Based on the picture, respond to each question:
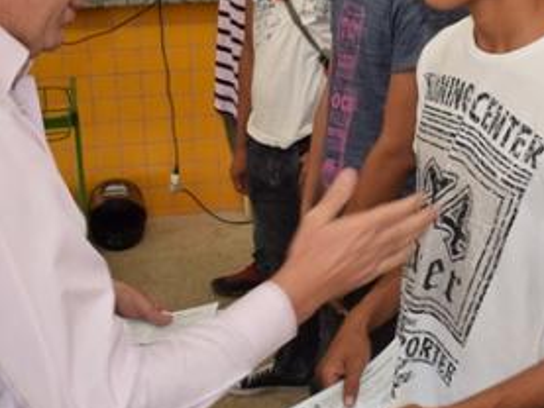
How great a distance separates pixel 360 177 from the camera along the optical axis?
208cm

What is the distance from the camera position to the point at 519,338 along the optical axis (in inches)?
53.9

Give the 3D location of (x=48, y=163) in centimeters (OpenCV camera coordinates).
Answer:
(-26, -5, 108)

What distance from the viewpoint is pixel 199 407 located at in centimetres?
113

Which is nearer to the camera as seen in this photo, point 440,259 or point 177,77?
point 440,259

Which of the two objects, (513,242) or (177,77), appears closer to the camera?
(513,242)

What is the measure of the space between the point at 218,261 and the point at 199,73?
0.89 metres

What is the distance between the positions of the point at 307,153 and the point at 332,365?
129 cm

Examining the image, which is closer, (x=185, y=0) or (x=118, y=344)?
(x=118, y=344)

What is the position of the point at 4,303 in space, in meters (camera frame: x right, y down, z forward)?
(-0.29, 0.11, 1.02)

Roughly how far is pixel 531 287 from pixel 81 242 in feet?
2.13

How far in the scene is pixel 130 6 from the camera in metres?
4.06

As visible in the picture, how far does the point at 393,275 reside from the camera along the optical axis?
1737 mm

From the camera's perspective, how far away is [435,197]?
1.51m

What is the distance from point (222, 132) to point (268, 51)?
5.21 ft

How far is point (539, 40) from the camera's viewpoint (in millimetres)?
1319

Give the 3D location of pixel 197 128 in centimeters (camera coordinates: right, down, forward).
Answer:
(-35, -36, 440)

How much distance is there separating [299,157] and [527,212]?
1.61 metres

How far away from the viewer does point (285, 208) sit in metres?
3.01

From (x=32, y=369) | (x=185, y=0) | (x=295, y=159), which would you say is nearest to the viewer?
(x=32, y=369)

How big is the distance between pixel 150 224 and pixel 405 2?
2635 mm

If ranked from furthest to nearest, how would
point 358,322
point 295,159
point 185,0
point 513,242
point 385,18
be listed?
point 185,0
point 295,159
point 385,18
point 358,322
point 513,242

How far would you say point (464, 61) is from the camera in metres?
1.45
